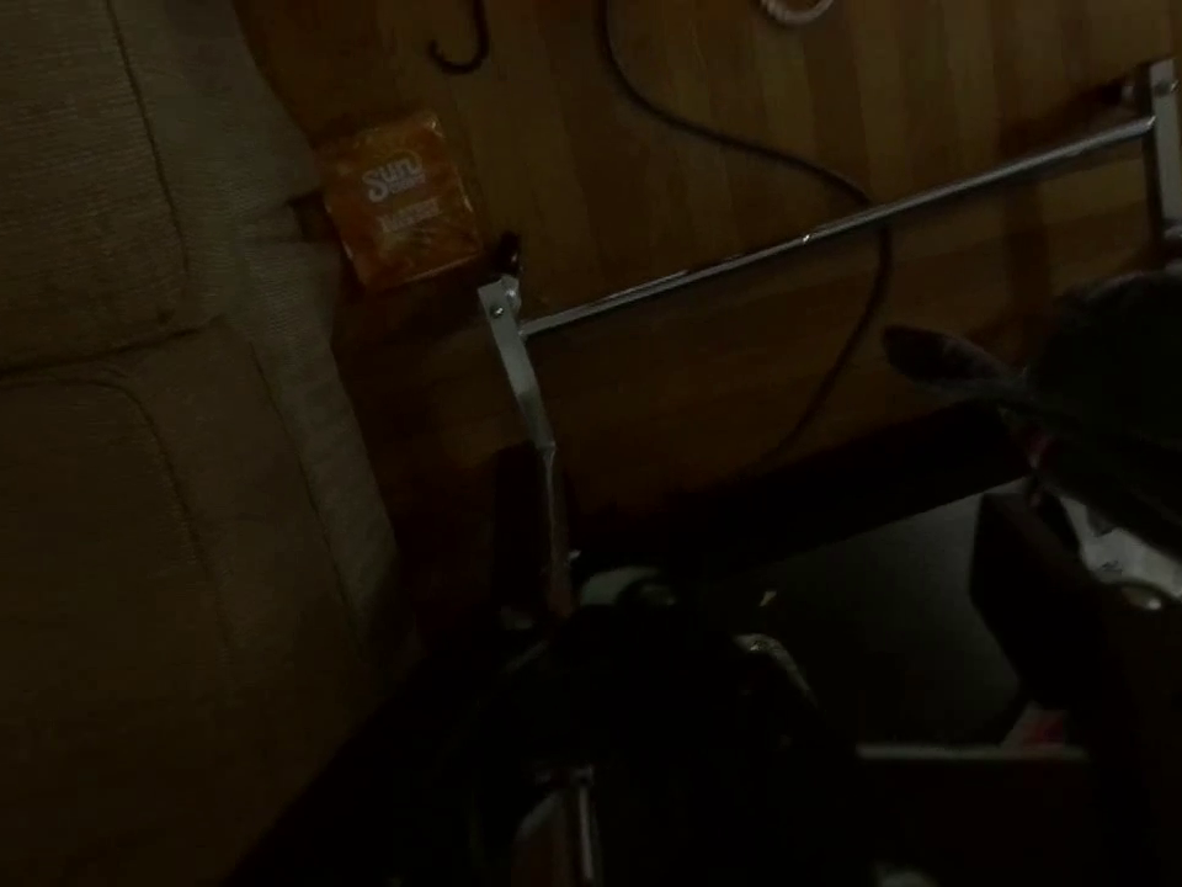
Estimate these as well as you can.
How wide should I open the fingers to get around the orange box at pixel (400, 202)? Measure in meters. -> approx. 0.143 m
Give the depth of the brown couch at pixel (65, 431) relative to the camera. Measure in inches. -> approx. 19.9 in
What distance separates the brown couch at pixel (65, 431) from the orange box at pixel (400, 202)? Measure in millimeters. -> approx. 496 mm
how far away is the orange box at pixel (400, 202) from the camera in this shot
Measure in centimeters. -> approx. 93.5 cm
